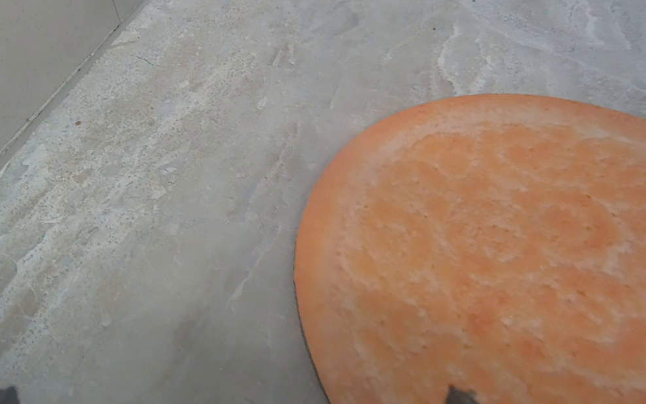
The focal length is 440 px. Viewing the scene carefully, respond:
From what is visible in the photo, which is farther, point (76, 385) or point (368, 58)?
point (368, 58)

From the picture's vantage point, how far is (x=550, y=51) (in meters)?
0.28

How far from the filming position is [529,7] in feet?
1.00

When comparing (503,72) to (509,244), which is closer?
(509,244)

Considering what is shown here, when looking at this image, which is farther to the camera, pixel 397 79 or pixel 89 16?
pixel 89 16

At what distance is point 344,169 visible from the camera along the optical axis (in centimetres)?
21.7

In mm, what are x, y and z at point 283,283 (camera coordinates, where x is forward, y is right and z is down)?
(188, -18, 31)

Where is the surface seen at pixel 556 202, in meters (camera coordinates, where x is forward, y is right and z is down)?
(0.207, 0.094, -0.002)

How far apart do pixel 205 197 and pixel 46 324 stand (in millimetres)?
86

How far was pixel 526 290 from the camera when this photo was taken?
185 millimetres

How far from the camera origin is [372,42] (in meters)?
0.28

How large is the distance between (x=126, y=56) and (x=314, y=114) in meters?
0.14

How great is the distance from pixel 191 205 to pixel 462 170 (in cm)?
12.7

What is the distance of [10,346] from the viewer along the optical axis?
165mm

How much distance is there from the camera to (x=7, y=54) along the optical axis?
0.26 m

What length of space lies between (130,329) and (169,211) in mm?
55

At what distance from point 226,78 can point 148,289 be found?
13.2 centimetres

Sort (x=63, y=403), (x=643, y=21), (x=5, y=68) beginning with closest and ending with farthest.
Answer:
(x=63, y=403)
(x=5, y=68)
(x=643, y=21)

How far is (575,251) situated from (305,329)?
0.11 meters

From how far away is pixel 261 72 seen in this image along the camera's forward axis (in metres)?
0.26

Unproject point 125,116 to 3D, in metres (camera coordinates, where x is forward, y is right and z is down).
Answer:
(0.241, -0.118, -0.047)

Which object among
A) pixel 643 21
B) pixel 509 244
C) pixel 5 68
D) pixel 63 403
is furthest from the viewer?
pixel 643 21

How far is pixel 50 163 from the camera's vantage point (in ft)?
0.72
